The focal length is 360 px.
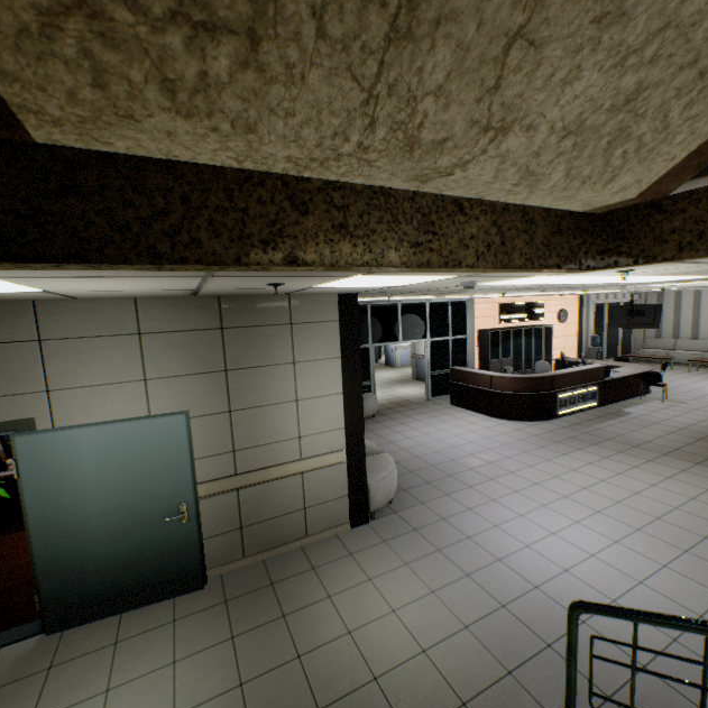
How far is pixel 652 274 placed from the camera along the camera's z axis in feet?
13.0

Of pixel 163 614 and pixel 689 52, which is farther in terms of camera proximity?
pixel 163 614

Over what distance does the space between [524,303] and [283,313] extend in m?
11.7

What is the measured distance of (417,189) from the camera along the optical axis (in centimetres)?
141

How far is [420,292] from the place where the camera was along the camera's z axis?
18.3ft

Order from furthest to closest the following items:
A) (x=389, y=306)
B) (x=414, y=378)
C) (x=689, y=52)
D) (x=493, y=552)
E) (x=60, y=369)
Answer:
1. (x=414, y=378)
2. (x=389, y=306)
3. (x=493, y=552)
4. (x=60, y=369)
5. (x=689, y=52)

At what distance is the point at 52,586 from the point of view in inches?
138

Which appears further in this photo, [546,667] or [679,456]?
[679,456]

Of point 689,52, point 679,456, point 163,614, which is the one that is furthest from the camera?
point 679,456

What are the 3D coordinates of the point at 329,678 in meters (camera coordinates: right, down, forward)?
(-0.21, 2.72, 3.01)

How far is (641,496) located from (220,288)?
21.9 feet

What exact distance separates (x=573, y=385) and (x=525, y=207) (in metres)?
9.54

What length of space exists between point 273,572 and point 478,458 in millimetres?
4556

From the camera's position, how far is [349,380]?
4867 mm

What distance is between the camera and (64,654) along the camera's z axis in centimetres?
336

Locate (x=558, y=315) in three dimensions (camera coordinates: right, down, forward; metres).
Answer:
(8.18, -1.52, 14.34)

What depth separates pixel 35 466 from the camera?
3.38m

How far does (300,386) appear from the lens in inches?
181

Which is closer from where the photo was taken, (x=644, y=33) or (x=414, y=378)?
(x=644, y=33)

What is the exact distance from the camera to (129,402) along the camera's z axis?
12.4ft

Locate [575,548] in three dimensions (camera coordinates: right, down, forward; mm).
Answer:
(2742, 2408, 4436)

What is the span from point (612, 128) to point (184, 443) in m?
4.13

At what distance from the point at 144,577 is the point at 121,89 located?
15.0 ft
